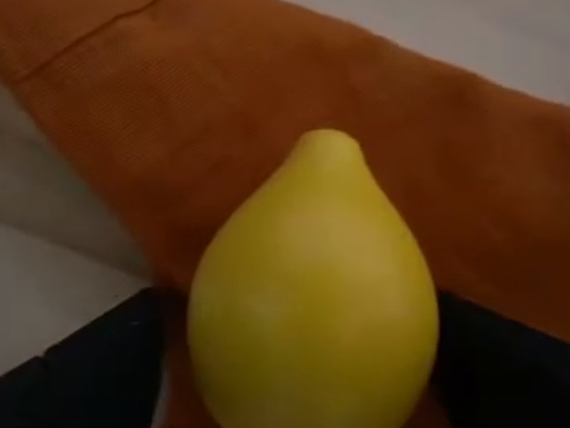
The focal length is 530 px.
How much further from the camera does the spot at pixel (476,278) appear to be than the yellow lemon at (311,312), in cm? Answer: About 2.9 cm
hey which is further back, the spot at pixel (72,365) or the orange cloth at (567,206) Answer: The orange cloth at (567,206)
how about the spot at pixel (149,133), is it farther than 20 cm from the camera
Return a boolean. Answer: False
